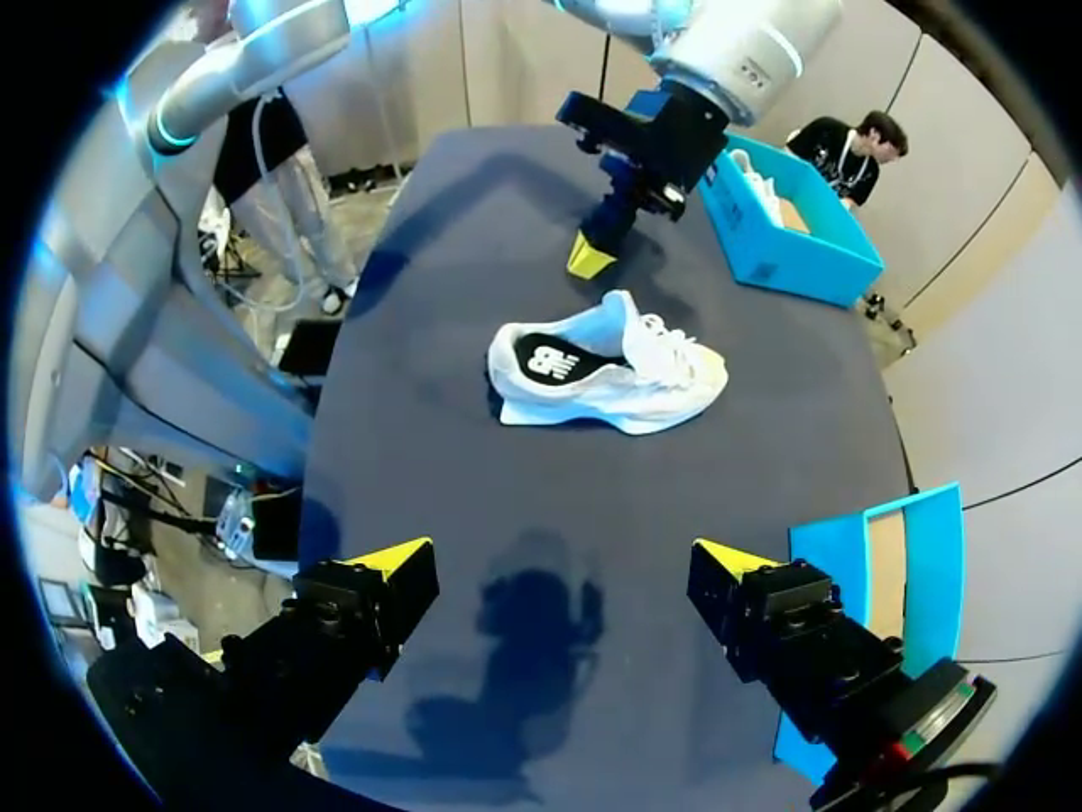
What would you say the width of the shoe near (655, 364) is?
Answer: Around 144 millimetres
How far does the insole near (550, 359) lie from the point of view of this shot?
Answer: Around 384 millimetres
